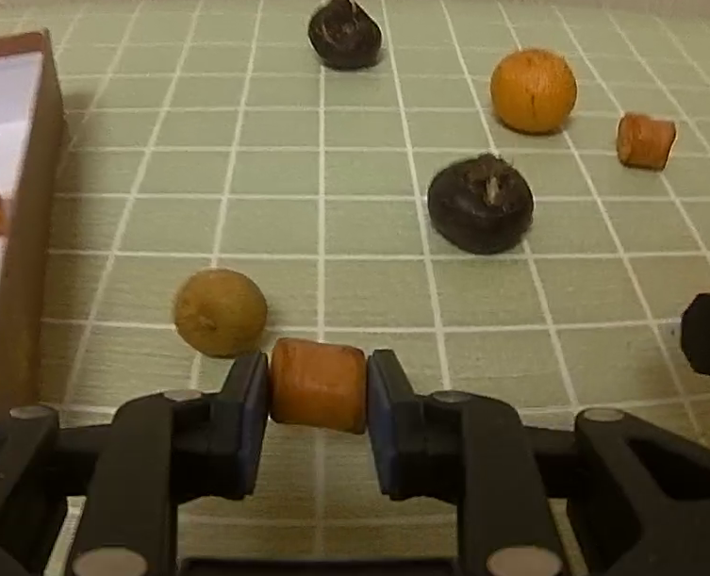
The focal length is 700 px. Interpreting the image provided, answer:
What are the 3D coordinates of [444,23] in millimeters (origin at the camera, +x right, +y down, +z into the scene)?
(55, -156, 395)

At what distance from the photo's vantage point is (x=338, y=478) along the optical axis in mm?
185

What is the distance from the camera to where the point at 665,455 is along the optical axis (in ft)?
0.287

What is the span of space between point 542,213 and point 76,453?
0.217 m

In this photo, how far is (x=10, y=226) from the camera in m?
0.183

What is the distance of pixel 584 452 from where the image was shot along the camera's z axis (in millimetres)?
93

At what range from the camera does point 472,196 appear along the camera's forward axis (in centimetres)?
24.2

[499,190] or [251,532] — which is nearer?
[251,532]

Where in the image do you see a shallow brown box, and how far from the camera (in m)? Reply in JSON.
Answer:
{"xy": [26, 164], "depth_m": 0.212}

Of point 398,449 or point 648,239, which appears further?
point 648,239

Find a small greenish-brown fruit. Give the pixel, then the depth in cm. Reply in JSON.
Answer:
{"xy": [220, 310], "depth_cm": 19.9}

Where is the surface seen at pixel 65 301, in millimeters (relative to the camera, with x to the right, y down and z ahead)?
(-98, 6, 226)

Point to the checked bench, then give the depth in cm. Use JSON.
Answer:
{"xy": [243, 145], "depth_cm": 29.7}

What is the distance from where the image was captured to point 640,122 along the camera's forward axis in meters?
0.283

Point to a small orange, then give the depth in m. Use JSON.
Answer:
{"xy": [533, 90], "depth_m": 0.291}

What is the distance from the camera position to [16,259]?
18.8 centimetres

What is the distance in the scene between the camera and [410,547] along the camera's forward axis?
0.170 m

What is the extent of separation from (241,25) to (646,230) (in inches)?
9.98

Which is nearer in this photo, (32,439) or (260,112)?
(32,439)

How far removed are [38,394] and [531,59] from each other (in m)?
0.241

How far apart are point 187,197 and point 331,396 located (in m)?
0.153
